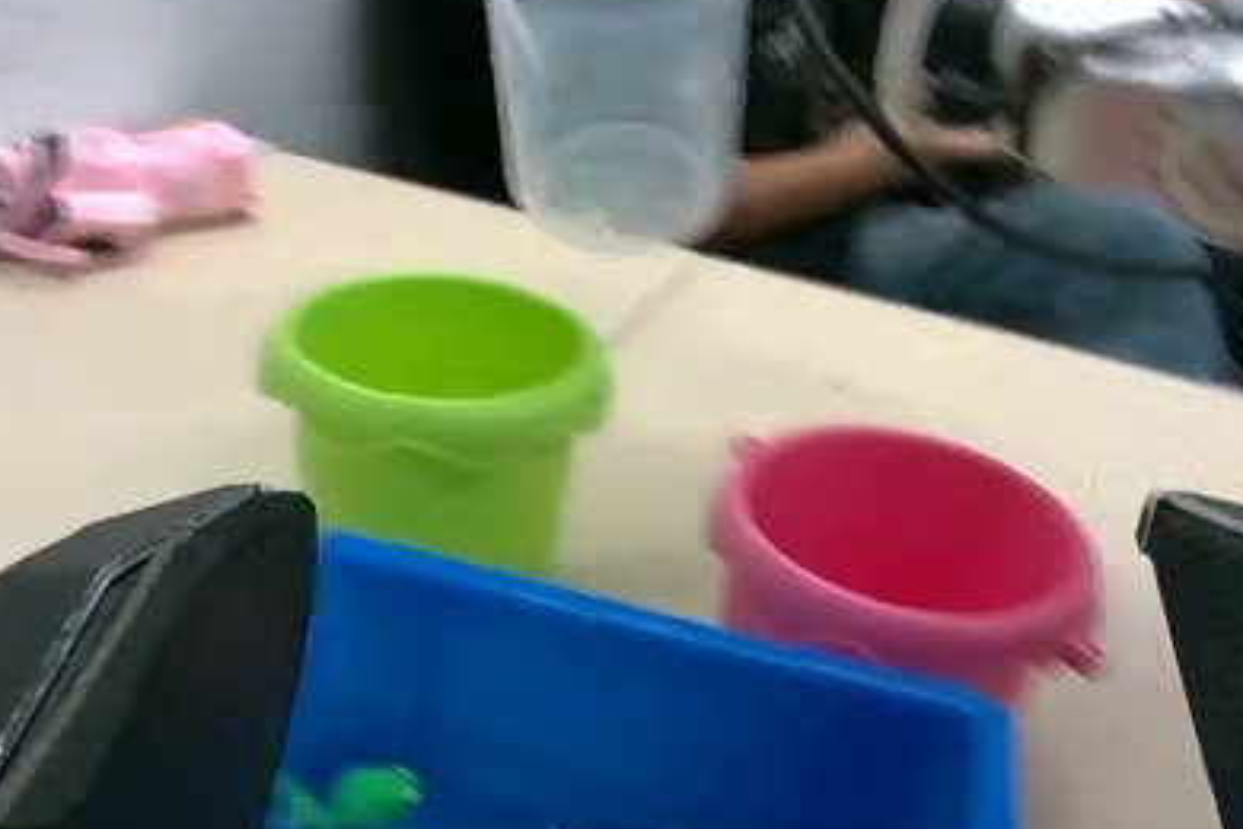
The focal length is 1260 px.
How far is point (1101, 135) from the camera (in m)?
0.379
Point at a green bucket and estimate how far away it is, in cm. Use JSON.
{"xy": [419, 428], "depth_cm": 37.0}
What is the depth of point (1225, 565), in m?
0.090
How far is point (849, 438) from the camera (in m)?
0.386
